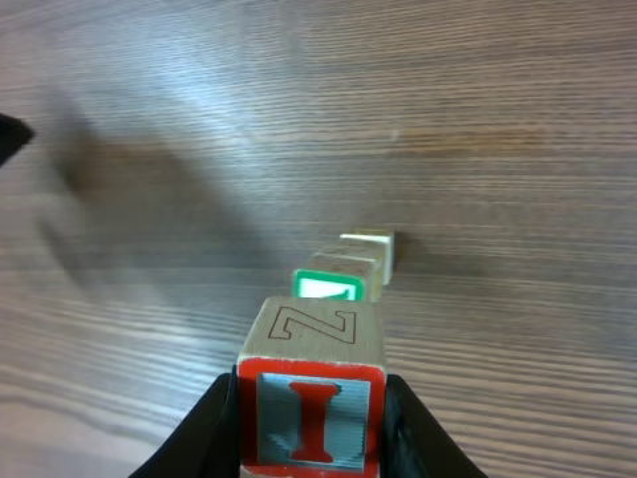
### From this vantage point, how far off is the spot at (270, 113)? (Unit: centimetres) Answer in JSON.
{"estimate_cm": 29.6}

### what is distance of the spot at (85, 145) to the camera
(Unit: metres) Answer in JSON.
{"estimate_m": 0.340}

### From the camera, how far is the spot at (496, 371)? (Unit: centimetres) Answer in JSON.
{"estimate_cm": 28.3}

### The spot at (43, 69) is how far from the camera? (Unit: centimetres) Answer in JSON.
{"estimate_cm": 34.0}

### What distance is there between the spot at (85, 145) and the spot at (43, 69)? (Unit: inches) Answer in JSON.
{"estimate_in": 2.8}

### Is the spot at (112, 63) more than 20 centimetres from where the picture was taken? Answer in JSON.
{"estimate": true}

